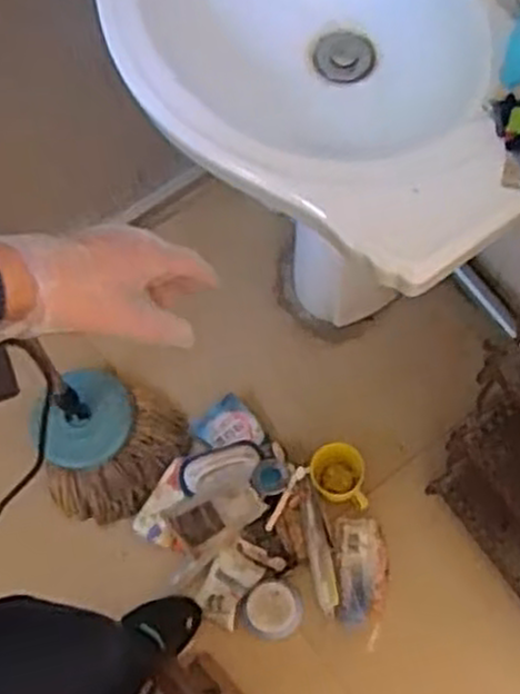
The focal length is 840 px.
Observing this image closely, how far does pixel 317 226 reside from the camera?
2.407 feet

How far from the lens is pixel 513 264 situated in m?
1.317

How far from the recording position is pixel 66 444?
129.3 cm

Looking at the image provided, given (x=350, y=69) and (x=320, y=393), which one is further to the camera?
(x=320, y=393)

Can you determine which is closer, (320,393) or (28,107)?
(320,393)

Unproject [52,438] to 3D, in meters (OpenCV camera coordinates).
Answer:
(-0.300, 0.138, 1.293)

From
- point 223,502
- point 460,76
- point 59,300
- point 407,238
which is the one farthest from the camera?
point 223,502

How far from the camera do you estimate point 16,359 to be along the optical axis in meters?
1.406

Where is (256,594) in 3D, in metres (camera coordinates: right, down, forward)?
(-0.003, 0.354, 1.197)

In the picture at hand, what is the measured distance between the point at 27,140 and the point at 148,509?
2.757 ft

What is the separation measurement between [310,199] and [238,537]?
26.09 inches

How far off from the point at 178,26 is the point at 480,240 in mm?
417

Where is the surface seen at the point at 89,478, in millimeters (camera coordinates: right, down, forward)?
(-247, 197, 1288)

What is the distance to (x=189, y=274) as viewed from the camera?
0.571 metres

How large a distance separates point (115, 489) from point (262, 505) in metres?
0.234

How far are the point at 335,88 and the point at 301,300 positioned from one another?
1.842ft

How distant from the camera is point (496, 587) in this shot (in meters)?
1.372

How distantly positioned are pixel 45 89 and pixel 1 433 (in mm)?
664

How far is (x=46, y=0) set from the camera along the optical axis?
59.93 inches

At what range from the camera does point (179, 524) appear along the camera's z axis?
4.061ft

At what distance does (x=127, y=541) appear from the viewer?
1317 millimetres

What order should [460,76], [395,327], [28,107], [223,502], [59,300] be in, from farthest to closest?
[28,107] > [395,327] > [223,502] > [460,76] > [59,300]

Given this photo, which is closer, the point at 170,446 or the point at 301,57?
the point at 301,57
